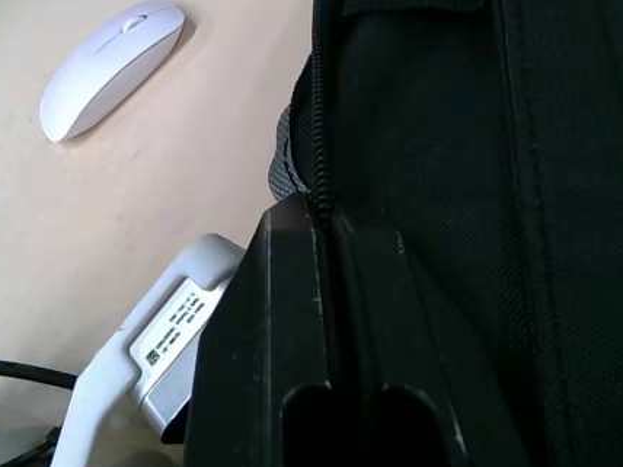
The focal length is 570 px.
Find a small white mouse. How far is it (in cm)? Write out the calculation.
Pixel: (114, 60)
Edges: (44, 130), (172, 3)
Apparent size = sqrt((172 - 44)^2 + (130 - 3)^2) = 180 px
Physical size ≈ 11.0 cm
Depth = focal length * physical size / apparent size = 570 * 11.0 / 180 = 34.8 cm
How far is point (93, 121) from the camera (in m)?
0.332
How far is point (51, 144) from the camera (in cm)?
34.1
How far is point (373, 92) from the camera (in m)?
0.122
